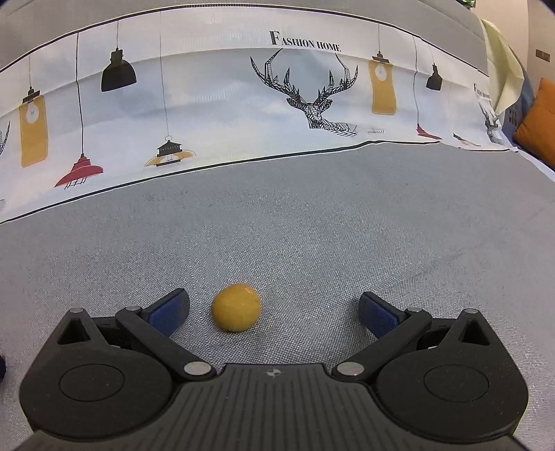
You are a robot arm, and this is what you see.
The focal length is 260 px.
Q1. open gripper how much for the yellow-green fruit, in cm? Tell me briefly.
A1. Close to 2.7cm.

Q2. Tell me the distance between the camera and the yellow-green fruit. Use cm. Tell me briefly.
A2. About 12.5cm from the camera.

